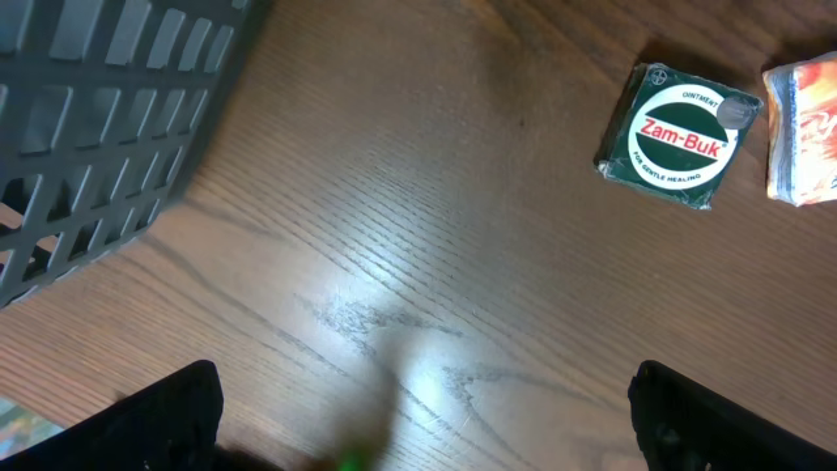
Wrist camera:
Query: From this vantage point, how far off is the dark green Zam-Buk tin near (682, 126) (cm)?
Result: It's roughly 22.7 centimeters from the lens.
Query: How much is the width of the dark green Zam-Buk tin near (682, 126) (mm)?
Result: 65 millimeters, roughly.
